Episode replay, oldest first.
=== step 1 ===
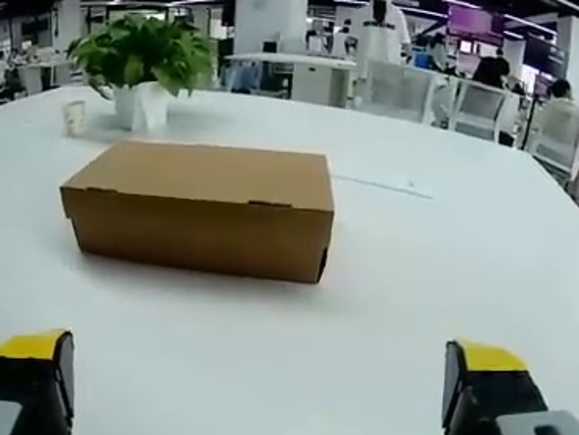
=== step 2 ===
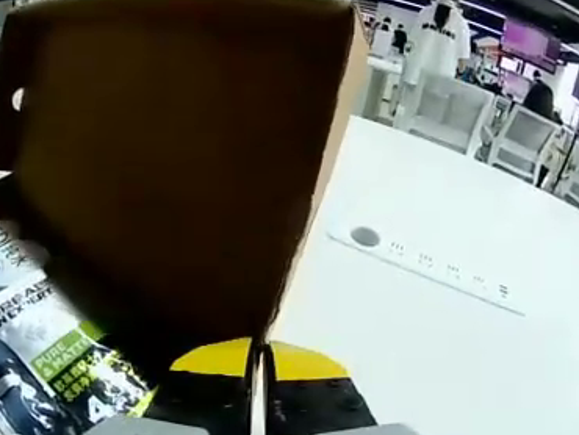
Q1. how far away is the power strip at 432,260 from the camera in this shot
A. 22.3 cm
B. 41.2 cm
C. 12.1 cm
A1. B

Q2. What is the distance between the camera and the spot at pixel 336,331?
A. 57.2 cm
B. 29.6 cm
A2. B

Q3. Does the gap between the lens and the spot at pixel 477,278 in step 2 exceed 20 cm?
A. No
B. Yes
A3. B

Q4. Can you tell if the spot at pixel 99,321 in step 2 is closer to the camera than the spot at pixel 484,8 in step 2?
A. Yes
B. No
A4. A

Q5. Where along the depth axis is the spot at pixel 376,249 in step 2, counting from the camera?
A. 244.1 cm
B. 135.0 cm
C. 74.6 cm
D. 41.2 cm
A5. D

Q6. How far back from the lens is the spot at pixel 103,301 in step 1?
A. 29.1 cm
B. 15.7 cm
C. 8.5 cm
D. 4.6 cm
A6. A

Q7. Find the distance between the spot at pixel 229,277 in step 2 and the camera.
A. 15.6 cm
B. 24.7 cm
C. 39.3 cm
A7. A

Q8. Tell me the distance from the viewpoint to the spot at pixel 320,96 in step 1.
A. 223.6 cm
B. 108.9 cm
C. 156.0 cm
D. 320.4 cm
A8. D

